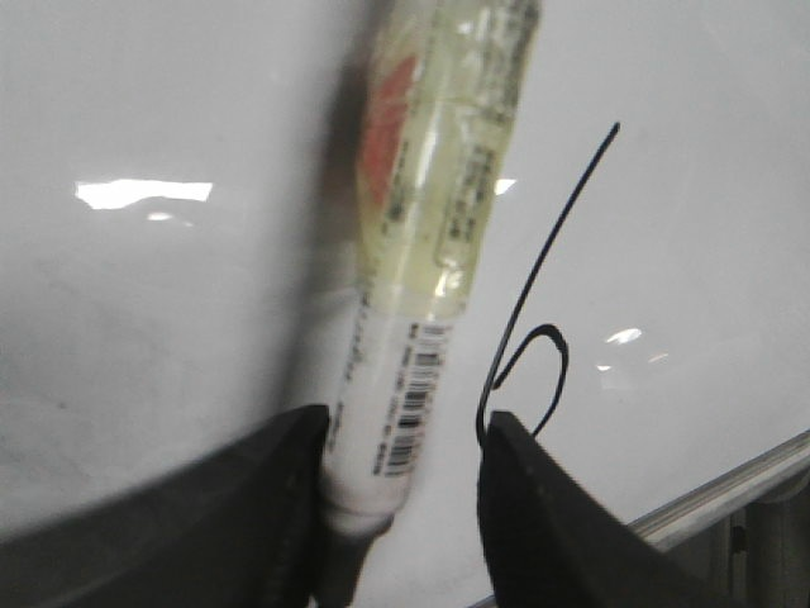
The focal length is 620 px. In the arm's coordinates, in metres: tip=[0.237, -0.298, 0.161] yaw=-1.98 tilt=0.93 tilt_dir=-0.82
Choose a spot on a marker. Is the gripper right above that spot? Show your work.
Marker: pixel (424, 242)
Going straight down, the gripper lands at: (403, 456)
Error right in the picture ≈ -0.013 m (as if seen from straight overhead; perspective puts the point's pixel right of the landing spot)
Error up in the picture ≈ 0.028 m
Picture right, in the arm's axes = (cos(yaw), sin(yaw)) = (cos(-1.98), sin(-1.98)) = (-0.398, -0.917)
Picture up, in the arm's axes = (-sin(yaw), cos(yaw)) = (0.917, -0.398)
Move = error right × picture right + error up × picture up = -0.013 × (-0.398, -0.917) + 0.028 × (0.917, -0.398) = (0.031, 0.001) m
Target = tip + move = (0.237, -0.298) + (0.031, 0.001) = (0.268, -0.297) m
Length of the move = √(0.031² + 0.001²) = 0.031 m
Lined up (within 0.02 m)? 0.031 ≥ 0.02, so no
